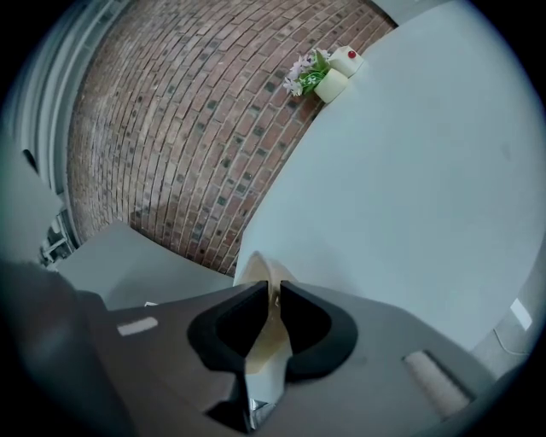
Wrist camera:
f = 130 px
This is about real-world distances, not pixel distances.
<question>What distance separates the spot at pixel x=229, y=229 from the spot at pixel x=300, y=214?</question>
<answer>48.0 centimeters</answer>
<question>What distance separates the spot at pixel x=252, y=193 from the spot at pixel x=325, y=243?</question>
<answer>45.4 centimeters</answer>
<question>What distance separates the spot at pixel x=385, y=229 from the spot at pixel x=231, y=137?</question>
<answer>55.2 centimeters</answer>
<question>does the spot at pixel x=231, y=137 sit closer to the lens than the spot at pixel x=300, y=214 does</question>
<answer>No</answer>
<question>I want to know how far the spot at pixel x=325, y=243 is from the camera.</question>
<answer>15.8 centimeters</answer>
